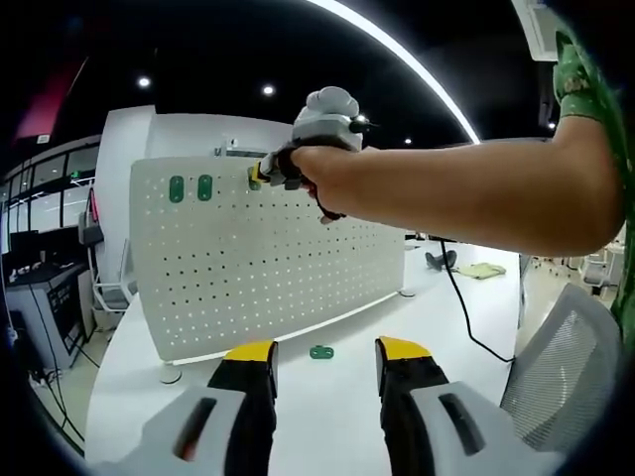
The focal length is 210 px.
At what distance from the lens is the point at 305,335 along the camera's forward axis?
0.435 m

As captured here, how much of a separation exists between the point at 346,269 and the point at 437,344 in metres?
0.280

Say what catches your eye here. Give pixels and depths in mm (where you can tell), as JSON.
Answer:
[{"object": "loose green hook", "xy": [319, 352], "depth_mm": 349}, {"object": "black cable", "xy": [466, 317]}, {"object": "mesh office chair", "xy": [570, 357]}, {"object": "white table", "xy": [327, 416], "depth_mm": 208}, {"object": "white pegboard", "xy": [268, 258], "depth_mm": 387}]

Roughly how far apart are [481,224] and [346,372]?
1.013 ft

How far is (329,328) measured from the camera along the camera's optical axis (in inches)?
18.20

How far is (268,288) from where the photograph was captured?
1.283 feet

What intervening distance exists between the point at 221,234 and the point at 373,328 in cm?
38.2

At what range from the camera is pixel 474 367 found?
248 millimetres

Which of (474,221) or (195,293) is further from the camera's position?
(195,293)

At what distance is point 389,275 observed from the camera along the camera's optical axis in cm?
62.5

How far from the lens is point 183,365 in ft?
0.915

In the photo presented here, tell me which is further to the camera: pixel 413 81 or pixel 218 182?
pixel 413 81

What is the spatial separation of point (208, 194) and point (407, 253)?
1.317 metres

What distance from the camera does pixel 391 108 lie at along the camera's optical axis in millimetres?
3041

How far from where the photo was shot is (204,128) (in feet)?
7.182

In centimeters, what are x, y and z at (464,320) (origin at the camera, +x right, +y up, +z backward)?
(35.9, -19.8, -41.6)

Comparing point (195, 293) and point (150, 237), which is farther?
point (195, 293)

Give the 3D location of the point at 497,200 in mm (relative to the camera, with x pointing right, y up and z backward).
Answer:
(117, 28, -103)
